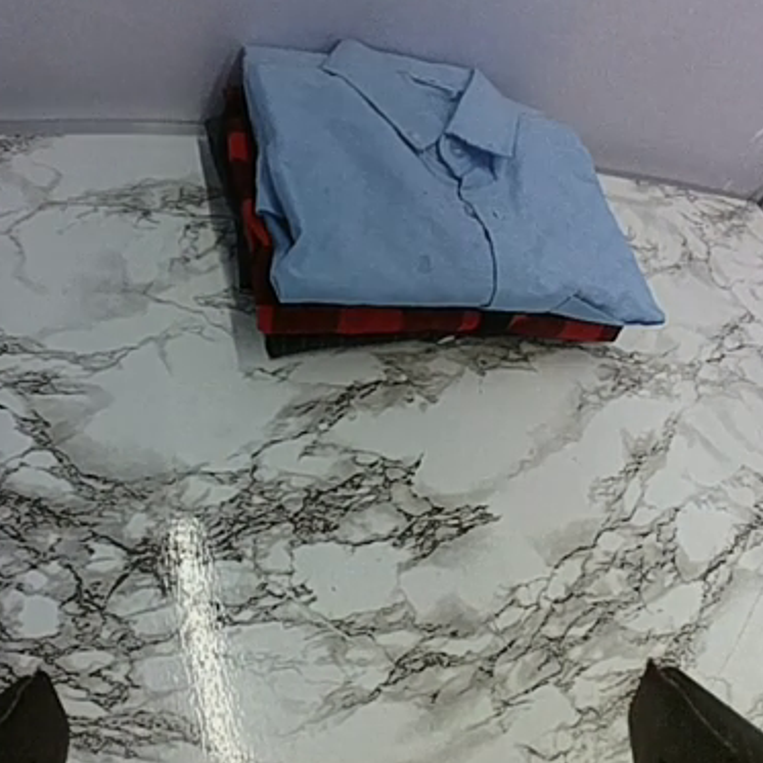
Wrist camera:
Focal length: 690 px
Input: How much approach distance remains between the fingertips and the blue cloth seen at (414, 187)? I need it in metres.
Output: Moving straight along its axis, the tool tip reaches the level of the blue cloth seen at (414, 187) after 0.347 m.
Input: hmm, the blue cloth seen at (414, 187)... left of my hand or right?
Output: In the photo, the blue cloth seen at (414, 187) is found to the right of the gripper.
